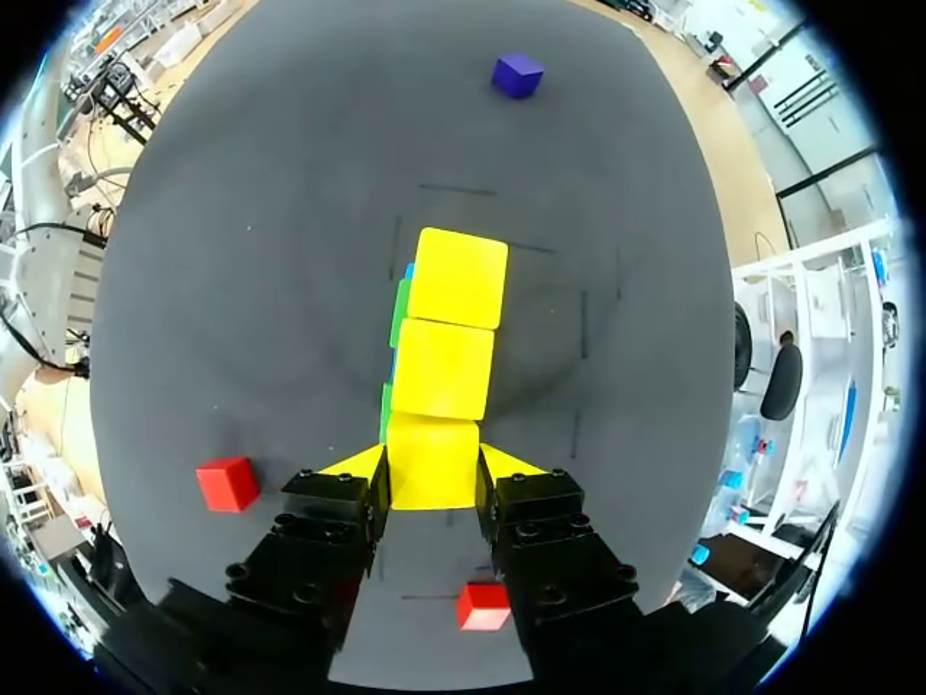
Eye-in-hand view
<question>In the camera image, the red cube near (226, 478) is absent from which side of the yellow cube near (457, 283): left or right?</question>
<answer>right</answer>
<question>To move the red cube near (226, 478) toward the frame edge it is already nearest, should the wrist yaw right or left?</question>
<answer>right</answer>
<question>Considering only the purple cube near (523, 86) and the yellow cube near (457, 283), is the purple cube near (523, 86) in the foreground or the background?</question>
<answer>the background</answer>
